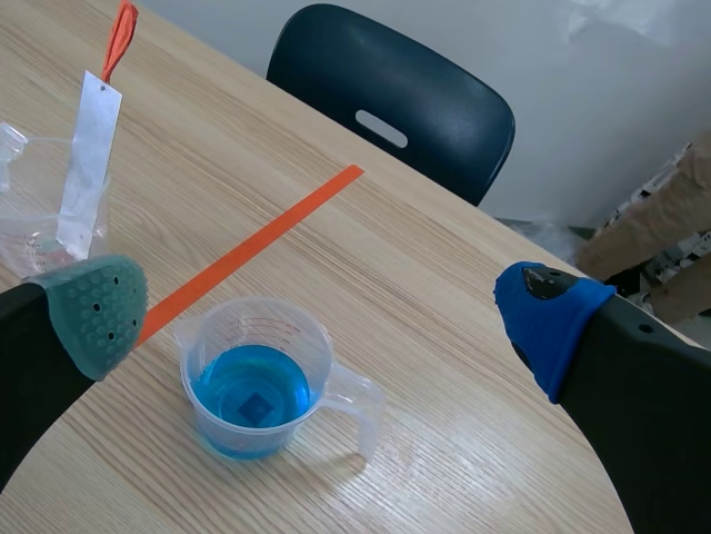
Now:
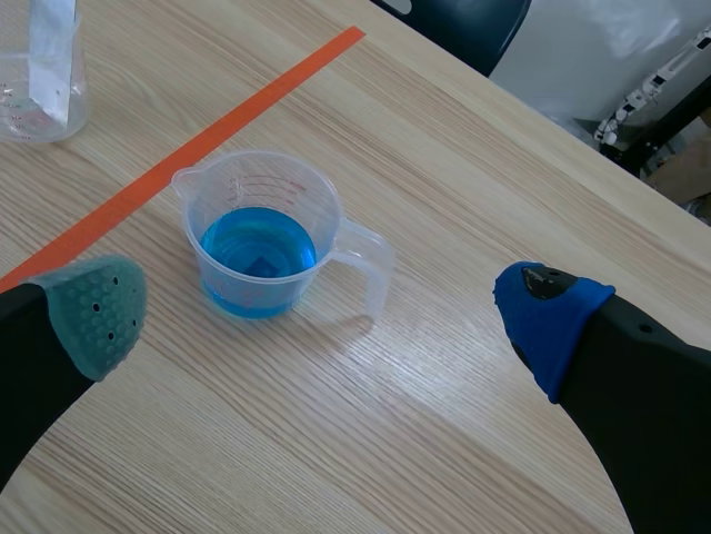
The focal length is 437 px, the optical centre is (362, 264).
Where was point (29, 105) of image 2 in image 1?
[54, 246]
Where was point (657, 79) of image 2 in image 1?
[643, 193]
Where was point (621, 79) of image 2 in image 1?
[609, 192]
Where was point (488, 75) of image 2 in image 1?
[477, 204]
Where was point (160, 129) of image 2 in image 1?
[170, 265]
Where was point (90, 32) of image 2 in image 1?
[117, 178]
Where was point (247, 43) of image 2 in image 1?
[256, 184]
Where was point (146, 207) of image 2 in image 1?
[149, 342]
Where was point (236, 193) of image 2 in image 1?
[235, 333]
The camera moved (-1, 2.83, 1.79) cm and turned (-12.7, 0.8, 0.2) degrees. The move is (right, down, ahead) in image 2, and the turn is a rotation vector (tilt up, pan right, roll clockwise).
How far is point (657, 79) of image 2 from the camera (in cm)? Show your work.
Match in image 1: (643, 193)
Lens distortion: small
Without the rotation = (643, 193) rotated by (12.7, -0.8, -0.2) degrees = (652, 88)
Parallax in y = 88 - 79 = 9 px, too small to triangulate
Depth ≈ 145.4 cm
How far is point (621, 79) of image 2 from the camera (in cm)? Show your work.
Match in image 1: (609, 192)
Lens distortion: small
Without the rotation = (609, 192) rotated by (12.7, -0.8, -0.2) degrees = (616, 87)
Parallax in y = 87 - 79 = 8 px, too small to triangulate
Depth ≈ 149.9 cm
